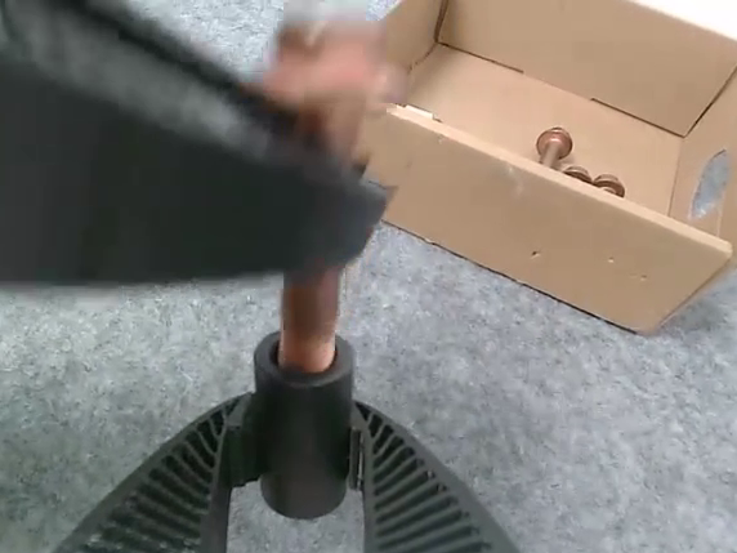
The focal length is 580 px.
Is the bolt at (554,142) narrower than 0.04 metres or not? -> yes
the spot where the box at (638,83) is: what camera-relative move (left/right, up/down, forward/back) gets the bolt at (554,142) there? -> right by 0.066 metres, up by 0.047 metres, forward by 0.030 metres
